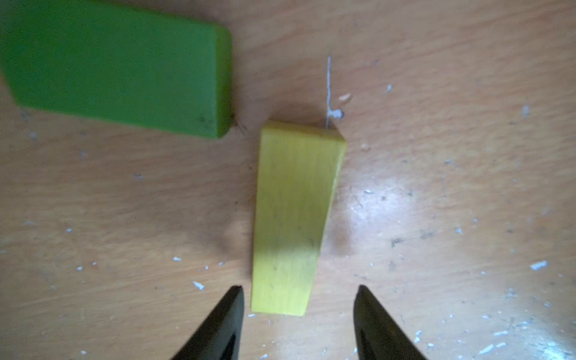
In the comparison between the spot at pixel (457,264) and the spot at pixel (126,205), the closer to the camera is the spot at pixel (126,205).
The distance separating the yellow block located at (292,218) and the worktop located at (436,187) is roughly 6 centimetres.
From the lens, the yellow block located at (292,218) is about 8 centimetres away.
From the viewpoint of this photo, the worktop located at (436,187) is 9 centimetres away.
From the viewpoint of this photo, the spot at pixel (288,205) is 8 centimetres away.
